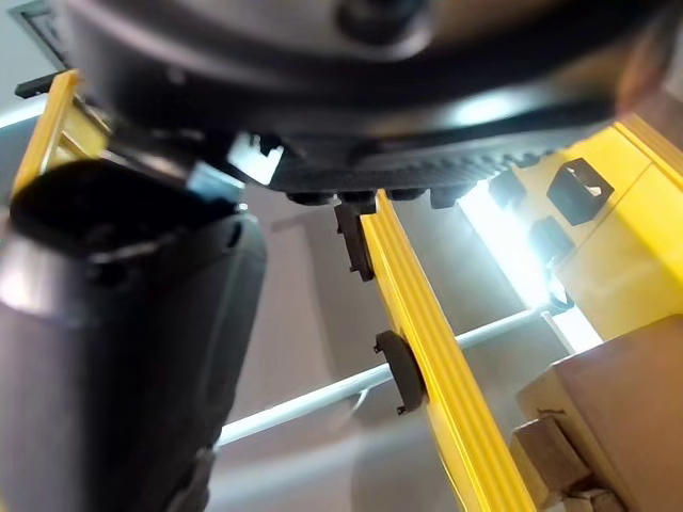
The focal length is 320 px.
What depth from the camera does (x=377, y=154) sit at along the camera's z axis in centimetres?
6.0

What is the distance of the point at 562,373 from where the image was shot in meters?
0.559

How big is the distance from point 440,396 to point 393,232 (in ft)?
0.766

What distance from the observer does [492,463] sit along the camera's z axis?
0.347 metres

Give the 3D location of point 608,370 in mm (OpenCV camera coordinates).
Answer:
(443, 184, 553)

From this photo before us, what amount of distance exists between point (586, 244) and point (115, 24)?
0.985 meters

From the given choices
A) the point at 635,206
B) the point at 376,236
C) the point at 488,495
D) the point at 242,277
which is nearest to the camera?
the point at 242,277

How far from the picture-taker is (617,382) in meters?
0.544

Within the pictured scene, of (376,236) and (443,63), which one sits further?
(376,236)

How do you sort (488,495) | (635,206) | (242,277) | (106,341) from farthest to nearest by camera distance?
(635,206) → (488,495) → (242,277) → (106,341)

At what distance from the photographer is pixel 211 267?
5.1cm

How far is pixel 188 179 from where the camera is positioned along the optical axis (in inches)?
1.96

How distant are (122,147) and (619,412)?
718 millimetres

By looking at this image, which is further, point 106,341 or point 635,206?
point 635,206

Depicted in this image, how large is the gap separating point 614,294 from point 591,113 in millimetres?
938

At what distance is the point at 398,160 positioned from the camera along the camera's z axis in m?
0.064

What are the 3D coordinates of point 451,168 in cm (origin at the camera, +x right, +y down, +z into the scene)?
(2.2, -2.1, 6.9)

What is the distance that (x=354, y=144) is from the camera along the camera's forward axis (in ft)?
0.186

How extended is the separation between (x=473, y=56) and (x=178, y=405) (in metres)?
0.068

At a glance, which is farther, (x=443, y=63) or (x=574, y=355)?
(x=574, y=355)

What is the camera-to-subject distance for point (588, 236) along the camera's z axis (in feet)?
2.590

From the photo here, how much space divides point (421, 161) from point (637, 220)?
0.821 meters

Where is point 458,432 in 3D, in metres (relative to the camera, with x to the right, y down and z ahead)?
(0.121, 0.191, 0.365)
